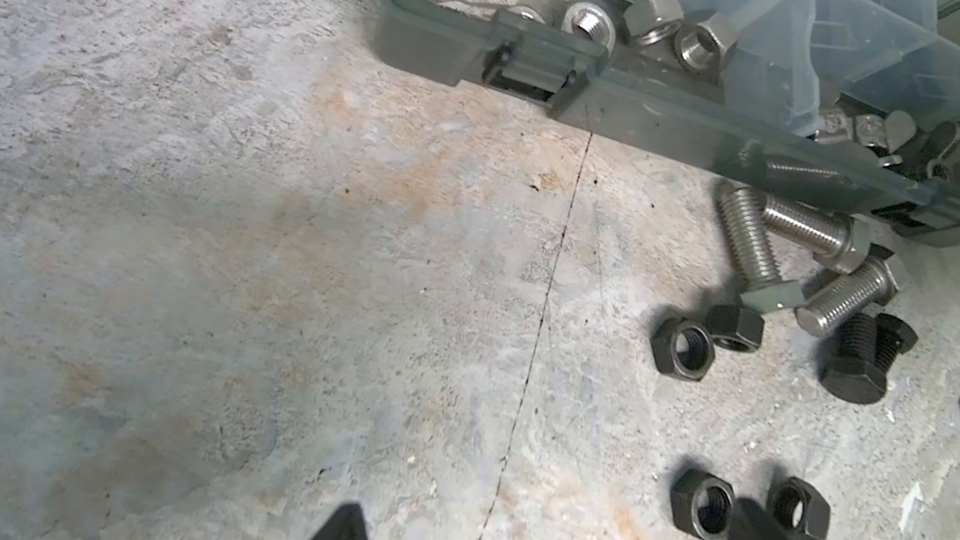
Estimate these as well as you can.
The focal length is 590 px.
Cropping in from just one edge, from which edge, top or bottom, would the silver screw near (839,240) survive longer than the black nut near (798,507)?
A) bottom B) top

A

Which direction, right or left, do you sweep the silver screw near (839,240) to get it farther from the gripper, as the camera sees it?
A) left B) right

B

Using clock directions with 12 straight ahead, is the black nut near (798,507) nearer 9 o'clock or 3 o'clock for someone in front of the camera facing it?
A) 3 o'clock B) 9 o'clock

B

To slide the black nut near (798,507) toward the centre of the photo, which side of it should I push, right or left?
A) left B) right

B

From the wrist camera's view, which side of the silver screw near (839,240) faces toward the gripper: right or left?
A) right B) left

B

